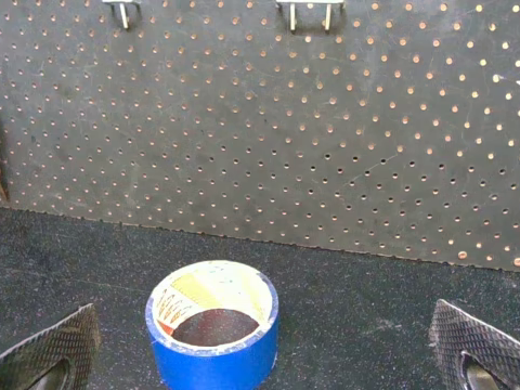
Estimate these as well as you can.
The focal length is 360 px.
Q1. is the blue tape roll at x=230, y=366 on the gripper's right side
Write 1 for yes and 0 for no.
A1. 0

Q2. how far in front of the tool tip is the pegboard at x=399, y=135, along the approach
A2. 23.5 centimeters in the pointing direction.

Q3. Forward gap along the gripper's pointing direction between gripper tips and the blue tape roll?
A3. Close to 7.3 centimeters.

Q4. Need the left-right offset of the pegboard wrt the fingertips.
A4. Roughly 11.5 centimeters right.

